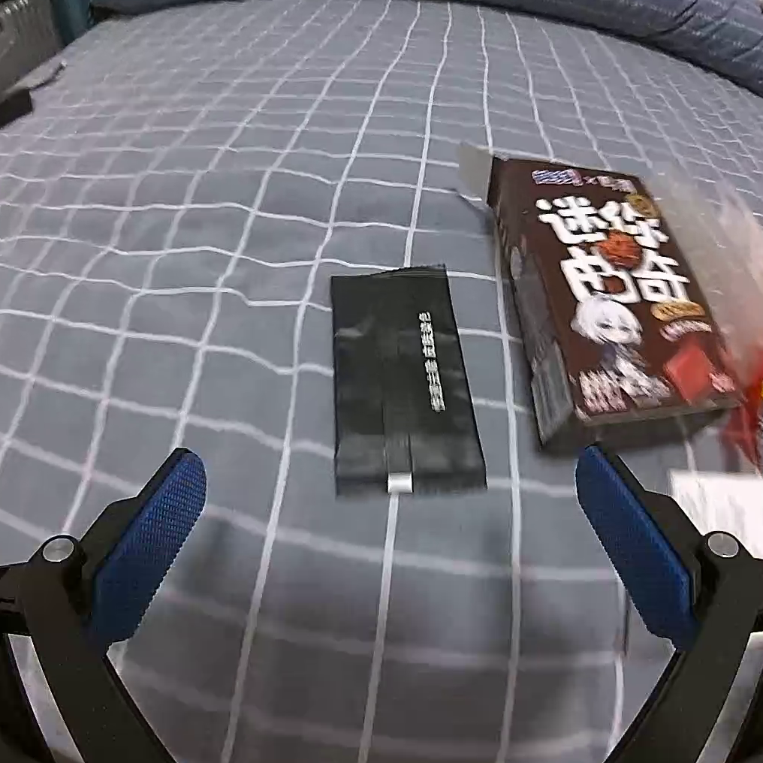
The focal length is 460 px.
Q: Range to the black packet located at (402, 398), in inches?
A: Around 7.6 in.
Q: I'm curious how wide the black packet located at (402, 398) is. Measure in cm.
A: Close to 5.8 cm.
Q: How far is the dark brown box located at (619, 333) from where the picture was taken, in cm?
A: Estimated at 17.0 cm.
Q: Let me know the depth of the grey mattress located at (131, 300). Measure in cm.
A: Approximately 21.9 cm.
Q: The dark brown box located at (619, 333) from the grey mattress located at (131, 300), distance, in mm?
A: Estimated: 236 mm.
